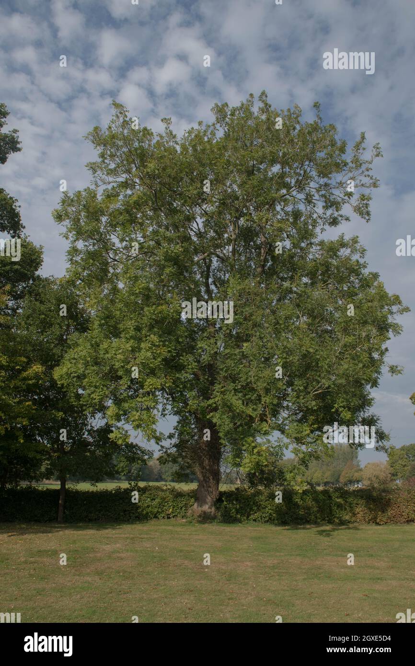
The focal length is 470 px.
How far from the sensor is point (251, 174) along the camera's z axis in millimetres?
22578

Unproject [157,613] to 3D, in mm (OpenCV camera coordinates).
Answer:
(-956, 5349, 8945)

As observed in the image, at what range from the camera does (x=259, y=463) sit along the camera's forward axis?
679 inches

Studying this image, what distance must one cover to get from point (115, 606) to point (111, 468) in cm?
1418

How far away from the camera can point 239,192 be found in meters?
22.0

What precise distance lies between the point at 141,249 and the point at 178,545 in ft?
42.6

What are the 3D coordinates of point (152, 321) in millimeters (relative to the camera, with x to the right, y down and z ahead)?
(-2213, -450, 18734)

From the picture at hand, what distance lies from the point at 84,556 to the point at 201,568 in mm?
3861

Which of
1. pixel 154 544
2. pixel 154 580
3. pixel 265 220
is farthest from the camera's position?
pixel 265 220

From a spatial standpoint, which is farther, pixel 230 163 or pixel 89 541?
pixel 230 163

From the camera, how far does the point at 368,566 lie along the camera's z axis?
14305 millimetres

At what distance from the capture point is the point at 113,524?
22812mm

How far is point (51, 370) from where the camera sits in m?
23.1

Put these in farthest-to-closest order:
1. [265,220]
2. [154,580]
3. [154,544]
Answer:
[265,220]
[154,544]
[154,580]

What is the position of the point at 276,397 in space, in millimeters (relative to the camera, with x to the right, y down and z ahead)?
(2832, 2655, 19156)

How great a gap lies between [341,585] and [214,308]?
39.4 feet

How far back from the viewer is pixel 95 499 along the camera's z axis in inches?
953

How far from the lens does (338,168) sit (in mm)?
23375

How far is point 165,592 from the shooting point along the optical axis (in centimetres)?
1059

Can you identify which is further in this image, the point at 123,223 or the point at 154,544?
the point at 123,223

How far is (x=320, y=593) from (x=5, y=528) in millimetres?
15516

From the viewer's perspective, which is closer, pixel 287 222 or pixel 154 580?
pixel 154 580

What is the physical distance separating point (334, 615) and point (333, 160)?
2032 cm
